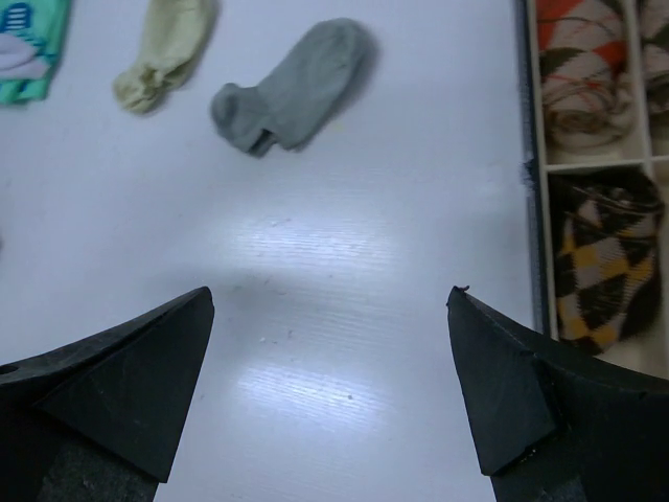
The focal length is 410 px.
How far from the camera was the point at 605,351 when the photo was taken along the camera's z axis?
0.897 feet

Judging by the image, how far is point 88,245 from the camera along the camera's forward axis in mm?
457

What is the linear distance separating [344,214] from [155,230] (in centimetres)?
20.9

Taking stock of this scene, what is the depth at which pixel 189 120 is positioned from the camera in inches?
17.06

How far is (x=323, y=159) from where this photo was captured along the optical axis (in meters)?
0.38

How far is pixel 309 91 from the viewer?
38.0cm

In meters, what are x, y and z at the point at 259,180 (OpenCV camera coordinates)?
(-0.080, -0.066, 0.395)

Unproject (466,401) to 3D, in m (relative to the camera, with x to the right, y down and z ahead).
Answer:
(0.038, 0.047, 0.127)

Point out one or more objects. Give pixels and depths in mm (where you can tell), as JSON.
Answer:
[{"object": "orange-and-white argyle roll", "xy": [580, 63], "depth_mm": 264}, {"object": "dark-brown argyle roll", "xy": [607, 261], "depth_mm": 248}, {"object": "divided wooden box", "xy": [529, 158]}]

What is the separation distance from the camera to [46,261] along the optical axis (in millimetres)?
476

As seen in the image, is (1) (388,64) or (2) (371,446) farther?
(1) (388,64)

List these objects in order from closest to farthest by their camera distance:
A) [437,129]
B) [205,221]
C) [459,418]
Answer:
[459,418], [437,129], [205,221]

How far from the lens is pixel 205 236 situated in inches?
16.02

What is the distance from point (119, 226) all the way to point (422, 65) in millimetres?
353

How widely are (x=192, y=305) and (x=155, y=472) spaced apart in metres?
0.05

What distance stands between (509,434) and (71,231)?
0.52 m

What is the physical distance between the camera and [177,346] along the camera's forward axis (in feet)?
0.39

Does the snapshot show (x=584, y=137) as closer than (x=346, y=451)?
Yes
